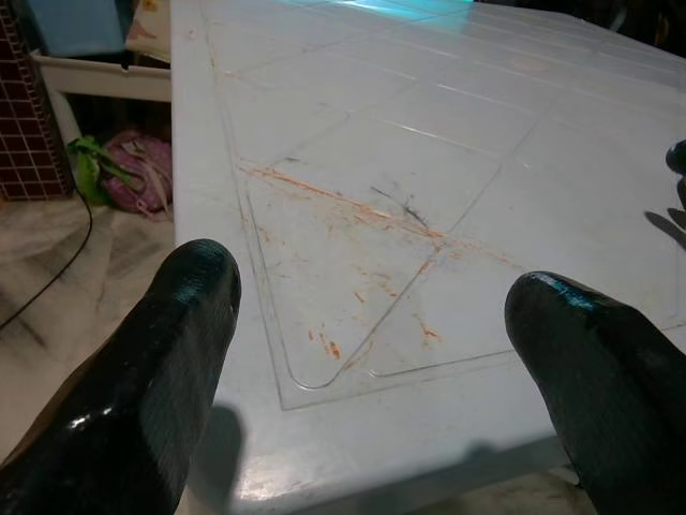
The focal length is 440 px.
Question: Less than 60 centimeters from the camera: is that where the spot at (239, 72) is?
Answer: Yep.

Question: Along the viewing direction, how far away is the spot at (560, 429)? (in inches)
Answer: 3.3 inches.

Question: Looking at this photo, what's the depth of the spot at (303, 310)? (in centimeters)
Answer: 17.2 centimeters.

